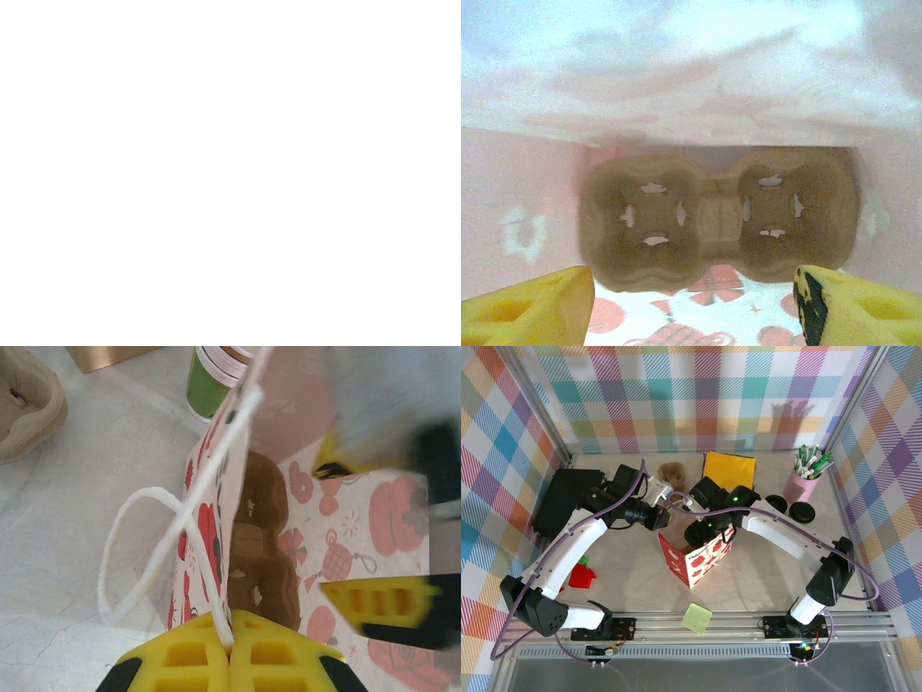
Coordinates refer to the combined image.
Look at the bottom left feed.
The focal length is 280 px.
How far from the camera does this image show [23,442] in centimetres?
24.2

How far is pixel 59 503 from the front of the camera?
0.294 metres

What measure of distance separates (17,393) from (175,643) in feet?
1.059

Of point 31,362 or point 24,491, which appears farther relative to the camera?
point 24,491

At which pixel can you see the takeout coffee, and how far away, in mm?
(210, 382), 281 mm

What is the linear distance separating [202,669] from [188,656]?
1.4 cm

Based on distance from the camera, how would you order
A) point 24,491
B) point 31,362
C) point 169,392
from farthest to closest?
1. point 169,392
2. point 24,491
3. point 31,362

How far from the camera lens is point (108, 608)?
0.294 metres

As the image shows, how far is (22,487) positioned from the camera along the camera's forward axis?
28.4cm

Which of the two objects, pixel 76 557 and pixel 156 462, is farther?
pixel 156 462

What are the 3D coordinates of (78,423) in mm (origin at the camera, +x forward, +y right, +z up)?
(313, -165, 107)

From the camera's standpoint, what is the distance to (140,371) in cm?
34.7

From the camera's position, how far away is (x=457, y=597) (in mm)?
93

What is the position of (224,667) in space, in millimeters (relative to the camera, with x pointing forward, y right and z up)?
(60, 0, -32)

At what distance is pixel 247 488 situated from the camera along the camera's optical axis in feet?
1.092

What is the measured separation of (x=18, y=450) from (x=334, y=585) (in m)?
0.272

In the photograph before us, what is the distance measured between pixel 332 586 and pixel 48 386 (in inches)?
11.31

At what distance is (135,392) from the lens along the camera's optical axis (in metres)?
0.341

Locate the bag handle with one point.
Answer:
[216, 595]
